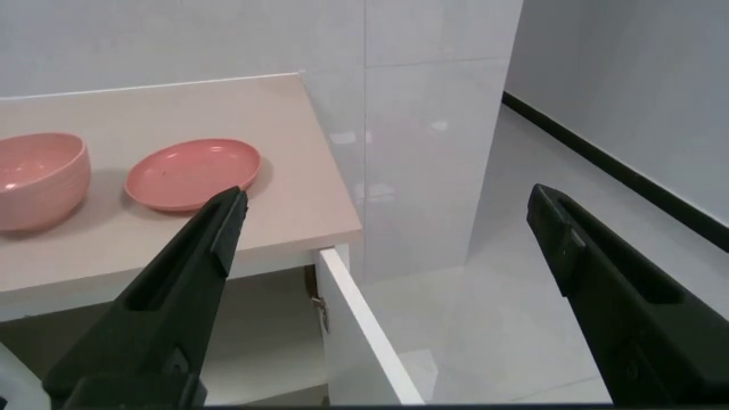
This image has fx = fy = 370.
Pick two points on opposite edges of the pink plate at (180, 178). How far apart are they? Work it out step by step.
True size ~ 16.3 cm
Edge pixels: (131, 197), (258, 150)
Apparent size = sqrt((258 - 131)**2 + (197 - 150)**2) = 135 px
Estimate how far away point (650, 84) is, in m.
1.416
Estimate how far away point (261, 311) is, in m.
0.732
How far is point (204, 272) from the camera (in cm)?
9.3
